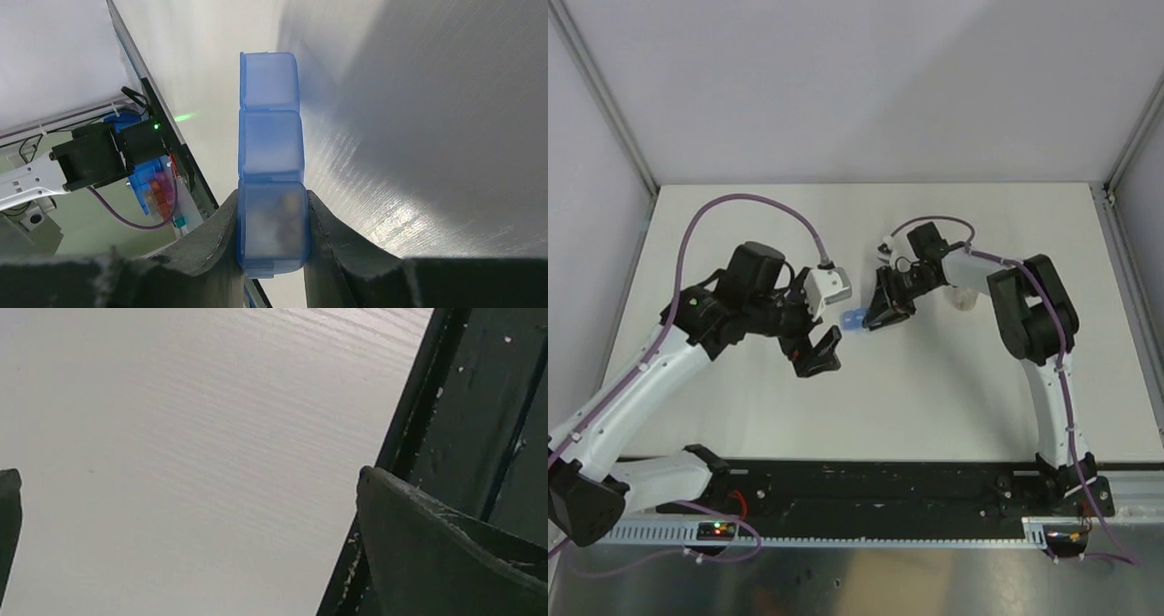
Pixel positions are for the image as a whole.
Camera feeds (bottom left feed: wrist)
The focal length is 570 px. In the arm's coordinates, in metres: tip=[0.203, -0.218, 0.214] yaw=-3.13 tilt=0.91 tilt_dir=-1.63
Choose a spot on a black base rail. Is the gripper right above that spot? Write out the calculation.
Black base rail: pixel (542, 350)
Spot straight below the gripper: (167, 448)
Error right in the image ≈ 0.249 m
Error up in the image ≈ 0.061 m
Image right, in the arm's axes = (cos(yaw), sin(yaw)) = (cos(-3.13), sin(-3.13)) = (-1.000, -0.012)
Image up, in the arm's axes = (-sin(yaw), cos(yaw)) = (0.012, -1.000)
Move = error right * image right + error up * image up = 0.249 * (-1.000, -0.012) + 0.061 * (0.012, -1.000) = (-0.248, -0.064) m
Goal = tip + move = (0.203, -0.218) + (-0.248, -0.064) = (-0.045, -0.282) m
Length of the move = sqrt((-0.248)^2 + (-0.064)^2) = 0.256 m
Lined up (within 0.02 m)? 0.256 >= 0.02, so no
